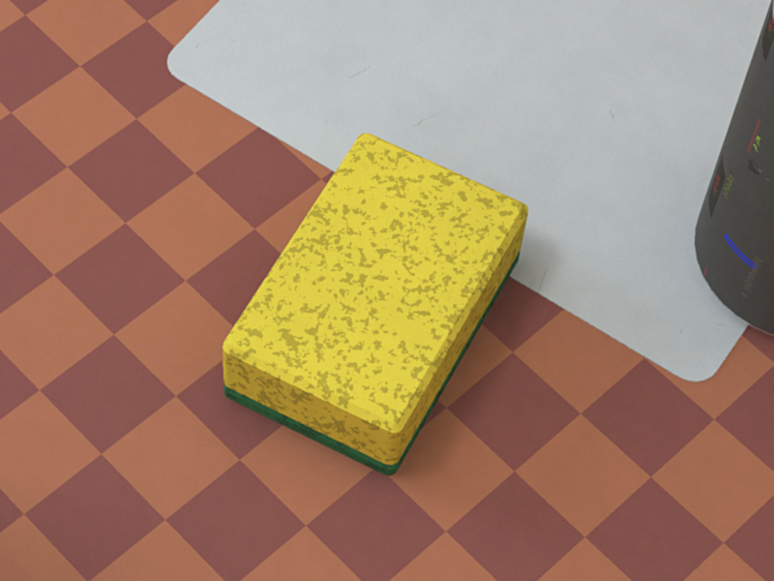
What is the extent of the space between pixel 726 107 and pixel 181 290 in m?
0.191

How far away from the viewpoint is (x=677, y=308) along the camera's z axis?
0.624m

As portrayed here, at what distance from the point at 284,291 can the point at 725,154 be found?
13.5cm

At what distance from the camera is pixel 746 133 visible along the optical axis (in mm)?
566

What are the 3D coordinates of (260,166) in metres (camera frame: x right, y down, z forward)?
(-0.040, -0.040, 0.643)

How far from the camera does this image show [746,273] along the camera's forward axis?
0.599 m

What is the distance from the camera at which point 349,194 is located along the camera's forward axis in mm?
603

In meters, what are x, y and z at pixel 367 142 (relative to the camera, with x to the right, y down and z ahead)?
(-0.006, -0.045, 0.613)

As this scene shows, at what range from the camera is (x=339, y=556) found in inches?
22.61

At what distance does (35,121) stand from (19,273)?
58 millimetres

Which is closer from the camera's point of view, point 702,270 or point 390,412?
point 390,412

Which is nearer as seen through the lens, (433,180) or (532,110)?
(433,180)

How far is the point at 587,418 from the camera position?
60.2cm

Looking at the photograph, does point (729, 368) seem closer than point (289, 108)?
Yes

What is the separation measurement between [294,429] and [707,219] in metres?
0.141

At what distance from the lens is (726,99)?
0.667 meters

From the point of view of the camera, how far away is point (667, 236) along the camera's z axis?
0.637m
